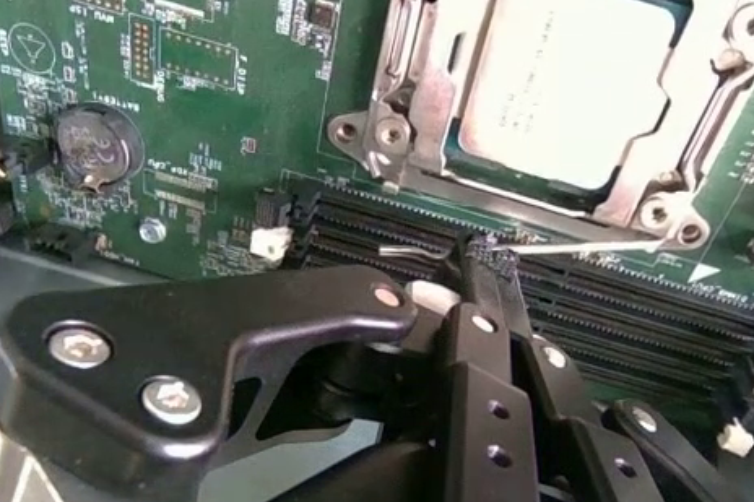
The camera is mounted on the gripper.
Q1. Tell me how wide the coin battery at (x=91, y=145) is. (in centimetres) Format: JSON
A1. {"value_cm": 2.3}

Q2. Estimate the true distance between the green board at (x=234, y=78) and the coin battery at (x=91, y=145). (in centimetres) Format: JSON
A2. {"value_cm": 4.5}

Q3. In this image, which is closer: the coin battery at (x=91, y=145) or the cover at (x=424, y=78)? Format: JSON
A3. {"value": "cover"}

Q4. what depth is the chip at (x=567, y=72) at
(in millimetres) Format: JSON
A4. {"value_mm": 143}

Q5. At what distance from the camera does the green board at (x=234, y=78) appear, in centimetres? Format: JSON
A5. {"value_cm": 16.3}

